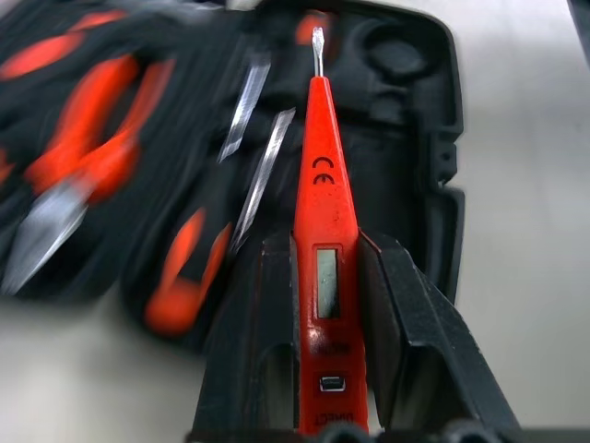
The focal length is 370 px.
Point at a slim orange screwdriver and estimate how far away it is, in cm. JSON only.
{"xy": [333, 387], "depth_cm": 8.0}
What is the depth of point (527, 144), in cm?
22.0
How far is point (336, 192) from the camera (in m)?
0.094
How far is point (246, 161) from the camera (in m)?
0.182
